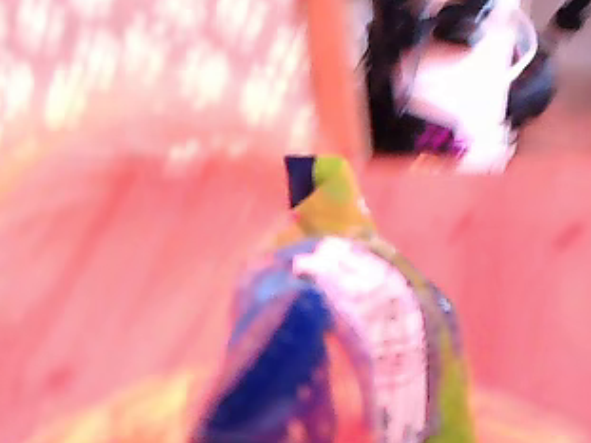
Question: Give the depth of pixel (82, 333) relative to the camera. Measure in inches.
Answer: 20.1 in

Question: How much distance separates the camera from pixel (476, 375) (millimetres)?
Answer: 427 mm

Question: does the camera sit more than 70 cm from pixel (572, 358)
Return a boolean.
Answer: false

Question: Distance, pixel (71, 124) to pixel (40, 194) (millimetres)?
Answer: 60 mm

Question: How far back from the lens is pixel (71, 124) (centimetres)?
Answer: 66.3 cm

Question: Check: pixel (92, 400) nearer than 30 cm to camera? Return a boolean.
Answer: false

